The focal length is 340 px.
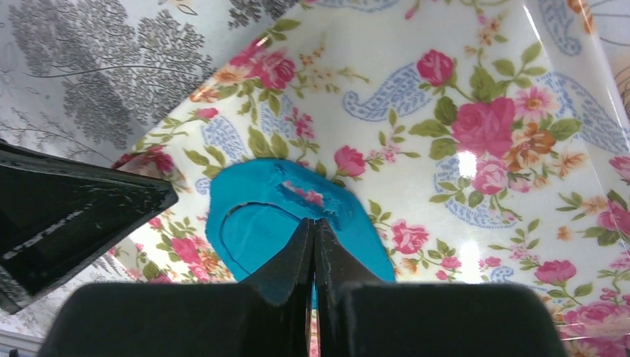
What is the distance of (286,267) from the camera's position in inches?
3.51

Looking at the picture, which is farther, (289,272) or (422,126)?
(422,126)

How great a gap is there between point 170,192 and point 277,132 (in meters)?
0.077

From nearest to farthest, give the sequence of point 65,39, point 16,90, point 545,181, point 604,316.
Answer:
point 545,181 < point 604,316 < point 65,39 < point 16,90

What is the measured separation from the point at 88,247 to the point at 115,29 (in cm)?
11.0

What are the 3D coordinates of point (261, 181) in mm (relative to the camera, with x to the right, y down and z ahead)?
(-29, 2, 178)

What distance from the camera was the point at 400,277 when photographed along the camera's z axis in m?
0.182

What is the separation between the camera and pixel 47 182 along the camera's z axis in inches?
6.02

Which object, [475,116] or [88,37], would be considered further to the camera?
[88,37]

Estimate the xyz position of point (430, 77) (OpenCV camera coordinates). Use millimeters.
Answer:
(45, -39, 129)

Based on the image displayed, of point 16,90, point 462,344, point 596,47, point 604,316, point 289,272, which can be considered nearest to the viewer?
point 462,344

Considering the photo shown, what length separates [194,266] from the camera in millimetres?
245

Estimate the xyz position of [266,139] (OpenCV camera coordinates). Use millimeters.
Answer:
(-24, -19, 168)

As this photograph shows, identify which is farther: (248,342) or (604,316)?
(604,316)

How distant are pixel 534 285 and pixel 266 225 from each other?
14.0 cm

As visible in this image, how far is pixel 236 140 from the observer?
17.5 centimetres

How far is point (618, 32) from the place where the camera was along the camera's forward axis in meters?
0.107

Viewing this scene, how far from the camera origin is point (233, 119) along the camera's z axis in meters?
0.169

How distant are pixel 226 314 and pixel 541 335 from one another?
29 mm

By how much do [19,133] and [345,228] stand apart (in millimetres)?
243

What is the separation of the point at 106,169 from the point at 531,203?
0.659ft

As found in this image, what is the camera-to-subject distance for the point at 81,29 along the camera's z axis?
0.574 feet

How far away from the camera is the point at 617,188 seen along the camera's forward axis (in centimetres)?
12.8
